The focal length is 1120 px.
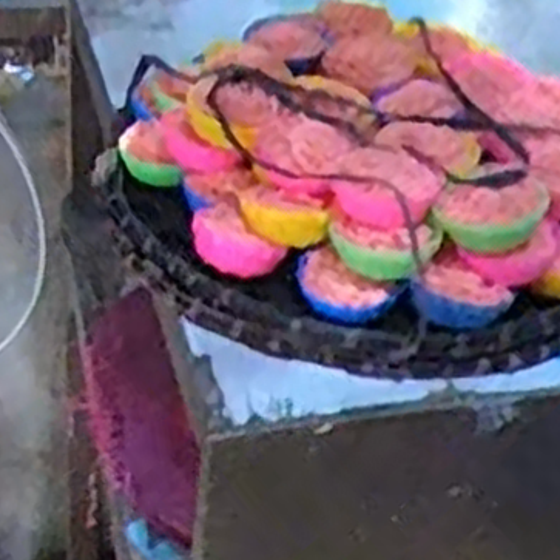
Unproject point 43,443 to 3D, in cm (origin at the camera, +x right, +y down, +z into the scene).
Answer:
(-32.2, 22.3, 152.6)

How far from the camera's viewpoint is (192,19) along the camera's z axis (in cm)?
102.6

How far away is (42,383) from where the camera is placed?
143.8 cm

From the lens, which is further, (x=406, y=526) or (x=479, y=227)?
(x=406, y=526)

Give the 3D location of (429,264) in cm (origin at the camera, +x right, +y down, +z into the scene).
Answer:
(8.2, -0.9, 63.4)

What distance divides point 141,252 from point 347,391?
157 millimetres

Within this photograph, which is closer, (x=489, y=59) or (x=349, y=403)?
(x=349, y=403)

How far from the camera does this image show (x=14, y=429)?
1.477 meters

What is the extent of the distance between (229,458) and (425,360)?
12.4 centimetres

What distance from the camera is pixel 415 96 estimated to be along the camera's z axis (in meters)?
0.741

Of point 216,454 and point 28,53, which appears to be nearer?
point 216,454

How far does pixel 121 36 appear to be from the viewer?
37.50 inches

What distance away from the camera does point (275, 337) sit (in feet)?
2.149

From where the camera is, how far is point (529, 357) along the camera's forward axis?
0.668 metres

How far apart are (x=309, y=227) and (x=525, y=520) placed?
250 millimetres

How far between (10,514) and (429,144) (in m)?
1.101

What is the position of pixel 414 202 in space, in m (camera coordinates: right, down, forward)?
(0.073, -0.043, 0.624)

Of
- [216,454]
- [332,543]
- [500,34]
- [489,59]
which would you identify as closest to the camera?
[216,454]

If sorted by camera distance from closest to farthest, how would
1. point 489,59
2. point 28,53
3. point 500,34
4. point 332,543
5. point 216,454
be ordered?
point 216,454, point 332,543, point 489,59, point 500,34, point 28,53

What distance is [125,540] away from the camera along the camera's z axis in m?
0.863

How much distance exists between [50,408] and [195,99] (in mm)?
853

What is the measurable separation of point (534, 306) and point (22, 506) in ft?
3.582

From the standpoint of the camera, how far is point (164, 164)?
0.734 meters
